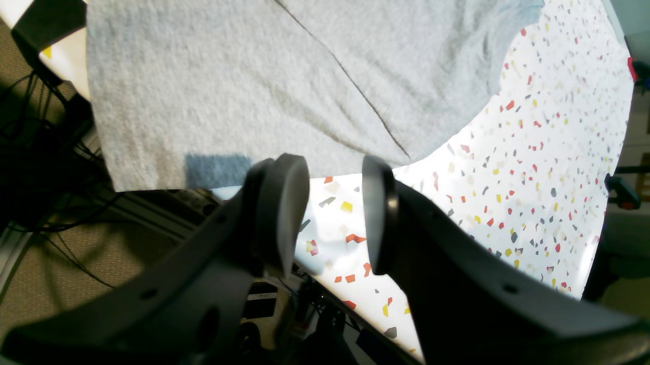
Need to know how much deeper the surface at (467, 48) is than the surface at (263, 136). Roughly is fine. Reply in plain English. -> Close to 4in.
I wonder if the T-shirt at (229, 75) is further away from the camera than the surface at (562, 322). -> Yes.
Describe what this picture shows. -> A black two-fingered gripper reaches toward a grey piece of fabric on a white speckled table, with dark cables and equipment visible below the table's edge.
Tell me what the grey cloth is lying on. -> The grey cloth is lying on a white tabletop with colourful speckles.
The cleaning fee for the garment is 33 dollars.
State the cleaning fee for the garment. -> The cleaning fee is 33 dollars.
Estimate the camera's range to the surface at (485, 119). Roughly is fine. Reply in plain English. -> Maybe 13in.
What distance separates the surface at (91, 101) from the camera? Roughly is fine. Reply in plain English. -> About 6in from the camera.
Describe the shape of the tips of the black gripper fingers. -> The tips of the gripper fingers are rounded.
